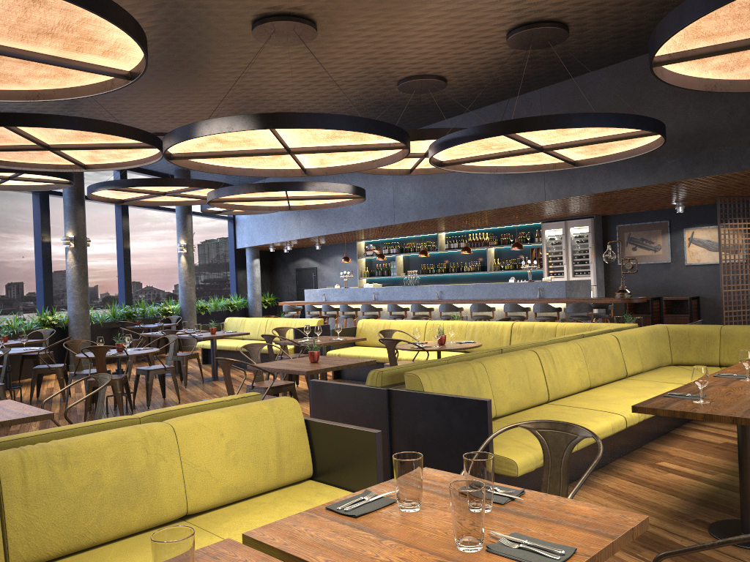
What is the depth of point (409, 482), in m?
2.117
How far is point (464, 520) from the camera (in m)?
1.786
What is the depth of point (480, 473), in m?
2.082
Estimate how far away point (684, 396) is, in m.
3.871
